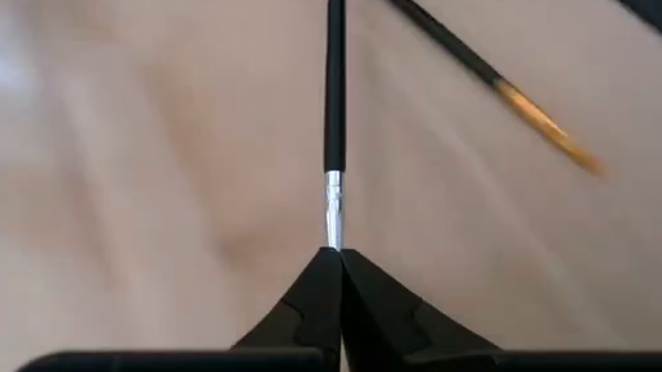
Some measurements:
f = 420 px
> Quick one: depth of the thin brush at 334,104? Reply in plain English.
The depth is 143 millimetres.
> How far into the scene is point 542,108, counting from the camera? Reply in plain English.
It's 128 millimetres away.
